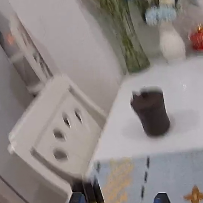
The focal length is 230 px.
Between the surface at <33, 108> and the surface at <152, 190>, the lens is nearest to the surface at <152, 190>.
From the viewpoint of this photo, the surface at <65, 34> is 80.0 centimetres away.
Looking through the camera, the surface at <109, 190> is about 44.6 centimetres away.
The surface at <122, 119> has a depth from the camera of 65.7 centimetres.
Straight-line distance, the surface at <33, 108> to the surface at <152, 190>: 37.5 centimetres.
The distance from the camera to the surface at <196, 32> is 78.4 centimetres.
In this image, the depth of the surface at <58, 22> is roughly 77.6 centimetres.
